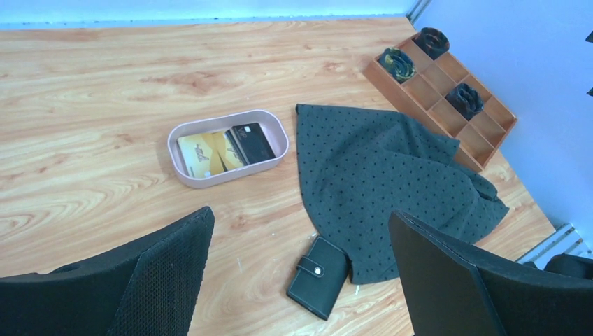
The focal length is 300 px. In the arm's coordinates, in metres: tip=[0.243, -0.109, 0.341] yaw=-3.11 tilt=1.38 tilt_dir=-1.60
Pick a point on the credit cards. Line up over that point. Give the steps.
Credit cards: at (224, 147)
Going straight down, the gripper lands at: (229, 288)
Error right in the image ≈ -0.040 m
Error up in the image ≈ 0.220 m
Image right, in the arm's axes = (cos(yaw), sin(yaw)) = (cos(-3.11), sin(-3.11)) = (-1.000, -0.032)
Image up, in the arm's axes = (-sin(yaw), cos(yaw)) = (0.032, -1.000)
Move = error right × image right + error up × image up = -0.040 × (-1.000, -0.032) + 0.220 × (0.032, -1.000) = (0.047, -0.219) m
New position = tip + move = (0.243, -0.109) + (0.047, -0.219) = (0.290, -0.328) m
Distance to move = √(0.047² + (-0.219)²) = 0.224 m
Lined up before moving (within 0.02 m)? 0.224 ≥ 0.02, so no
